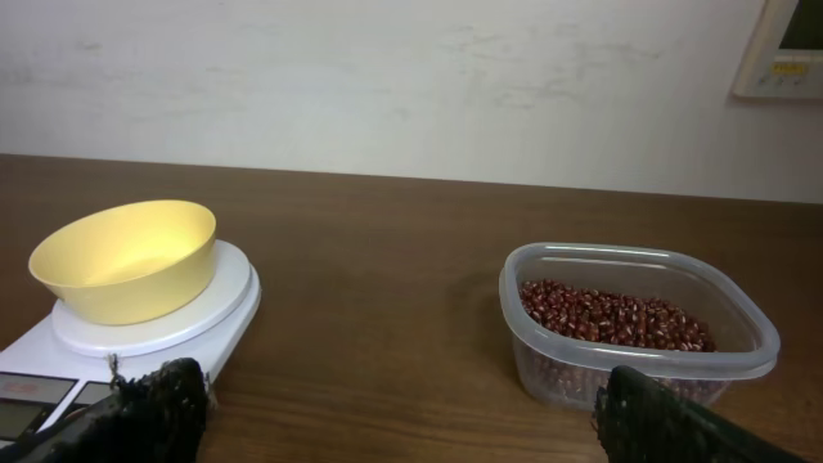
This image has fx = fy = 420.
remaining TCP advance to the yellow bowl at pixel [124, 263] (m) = 0.24
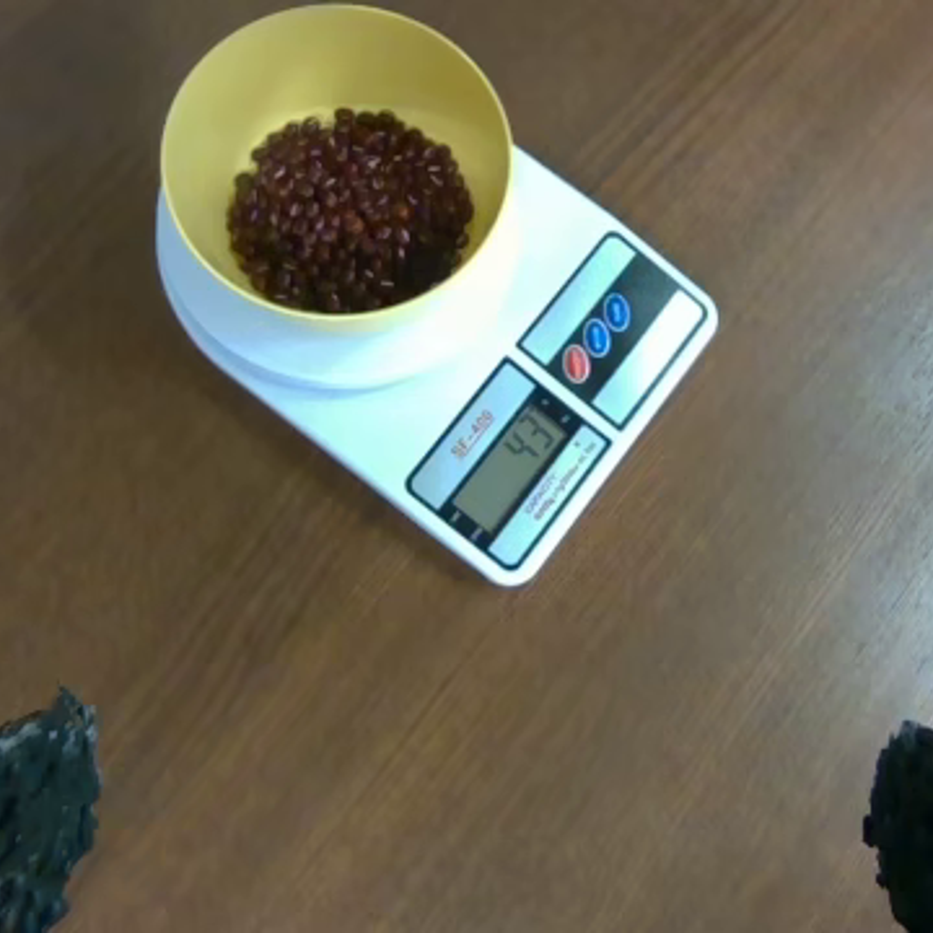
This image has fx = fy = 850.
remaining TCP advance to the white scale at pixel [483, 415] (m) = 0.24
